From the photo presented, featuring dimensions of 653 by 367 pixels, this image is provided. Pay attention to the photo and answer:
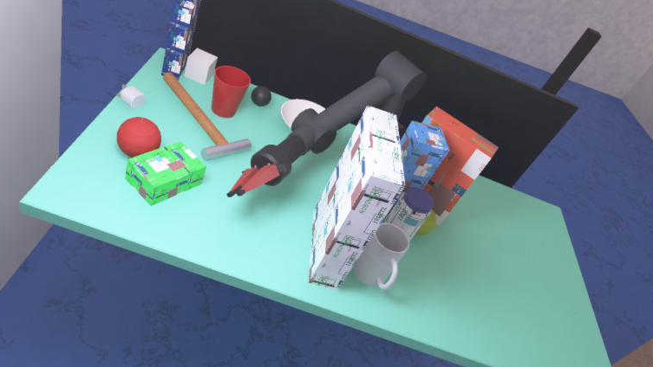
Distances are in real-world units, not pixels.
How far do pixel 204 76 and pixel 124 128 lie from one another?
1.089 ft

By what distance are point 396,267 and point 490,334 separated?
0.26 metres

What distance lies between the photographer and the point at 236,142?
1087 mm

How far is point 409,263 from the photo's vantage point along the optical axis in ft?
3.45

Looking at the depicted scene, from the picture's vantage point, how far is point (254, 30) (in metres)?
1.54

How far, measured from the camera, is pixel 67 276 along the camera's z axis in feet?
5.37

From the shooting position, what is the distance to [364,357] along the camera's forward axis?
1825 millimetres

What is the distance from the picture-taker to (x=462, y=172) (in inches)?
42.59

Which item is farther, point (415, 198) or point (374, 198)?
point (415, 198)

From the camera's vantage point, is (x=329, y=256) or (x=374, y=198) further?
(x=329, y=256)

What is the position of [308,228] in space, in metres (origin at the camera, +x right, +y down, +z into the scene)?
(-0.036, 0.090, 1.020)

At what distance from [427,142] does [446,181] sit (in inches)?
6.47

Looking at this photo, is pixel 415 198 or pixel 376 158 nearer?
pixel 376 158

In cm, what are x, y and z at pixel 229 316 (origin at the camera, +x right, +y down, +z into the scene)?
(-33.4, 45.9, 174.6)

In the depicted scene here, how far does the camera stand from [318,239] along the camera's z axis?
0.94m

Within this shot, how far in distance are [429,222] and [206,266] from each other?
48.0 centimetres

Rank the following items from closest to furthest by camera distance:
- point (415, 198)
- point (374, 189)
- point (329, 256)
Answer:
point (374, 189), point (329, 256), point (415, 198)

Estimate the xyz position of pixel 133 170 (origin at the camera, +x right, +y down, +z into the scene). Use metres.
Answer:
(-0.344, -0.024, 0.908)

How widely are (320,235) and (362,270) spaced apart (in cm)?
10.6

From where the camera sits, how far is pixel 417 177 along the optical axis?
3.394 feet

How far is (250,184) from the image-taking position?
0.89 m

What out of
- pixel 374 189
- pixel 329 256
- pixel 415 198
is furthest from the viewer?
pixel 415 198

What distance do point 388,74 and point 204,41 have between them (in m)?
0.81
